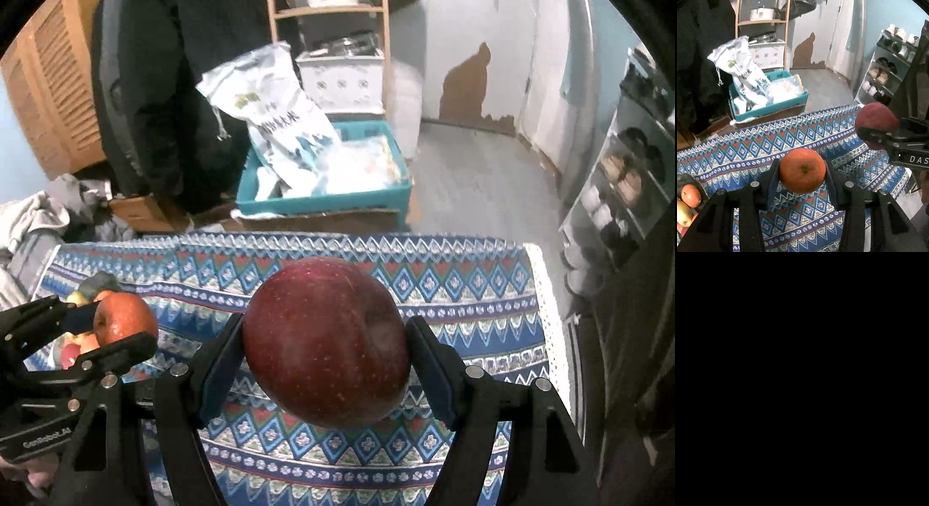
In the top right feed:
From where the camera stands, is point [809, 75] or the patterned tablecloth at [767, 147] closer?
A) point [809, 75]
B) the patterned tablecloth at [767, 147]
B

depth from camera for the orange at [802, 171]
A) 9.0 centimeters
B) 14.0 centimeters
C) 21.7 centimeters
A

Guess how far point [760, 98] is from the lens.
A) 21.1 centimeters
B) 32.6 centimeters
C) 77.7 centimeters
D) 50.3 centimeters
D

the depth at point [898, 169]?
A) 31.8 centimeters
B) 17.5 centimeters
A

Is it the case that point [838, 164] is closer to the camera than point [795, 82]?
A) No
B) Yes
B

